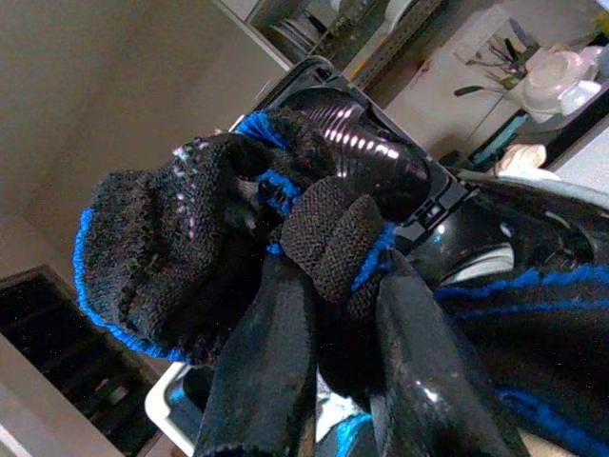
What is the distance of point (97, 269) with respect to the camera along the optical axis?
84 millimetres

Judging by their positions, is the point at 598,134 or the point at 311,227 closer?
the point at 311,227

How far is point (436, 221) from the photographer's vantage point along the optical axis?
665 millimetres

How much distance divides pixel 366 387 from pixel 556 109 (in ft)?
4.513

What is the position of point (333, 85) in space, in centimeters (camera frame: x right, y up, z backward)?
(5.5, 26.2, -72.7)

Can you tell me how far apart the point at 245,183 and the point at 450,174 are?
64.5cm

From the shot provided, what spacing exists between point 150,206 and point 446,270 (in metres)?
0.687

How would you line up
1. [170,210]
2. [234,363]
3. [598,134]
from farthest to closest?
[598,134] > [170,210] > [234,363]

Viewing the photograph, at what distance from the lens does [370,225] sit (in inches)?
3.18

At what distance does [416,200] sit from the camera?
686mm

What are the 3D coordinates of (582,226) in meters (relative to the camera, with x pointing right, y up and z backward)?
(0.259, -0.002, -0.357)

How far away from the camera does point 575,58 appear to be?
44.65 inches

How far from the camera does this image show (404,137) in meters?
0.716

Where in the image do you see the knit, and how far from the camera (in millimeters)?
(172, 247), 82 millimeters

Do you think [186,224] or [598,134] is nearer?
[186,224]

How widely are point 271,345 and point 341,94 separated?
707 millimetres

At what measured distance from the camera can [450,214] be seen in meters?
0.655

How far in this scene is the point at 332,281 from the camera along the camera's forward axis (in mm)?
76
